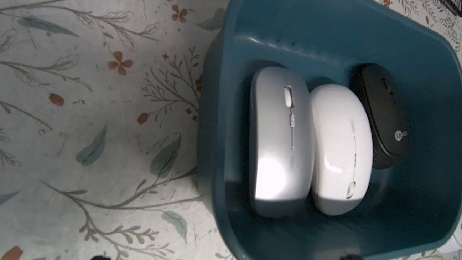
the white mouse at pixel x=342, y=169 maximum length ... 4.2 in
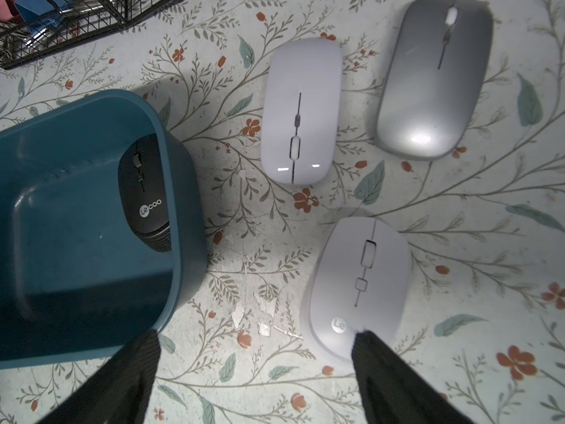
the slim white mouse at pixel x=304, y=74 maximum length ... 4.3 in
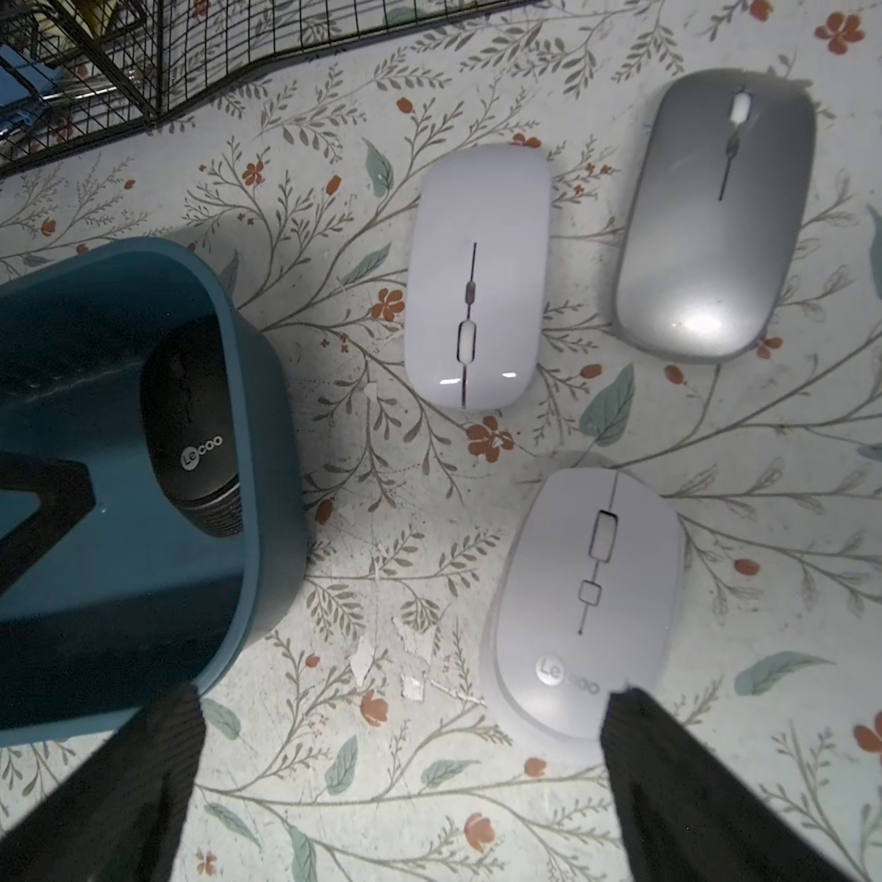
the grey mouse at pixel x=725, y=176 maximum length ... 4.3 in
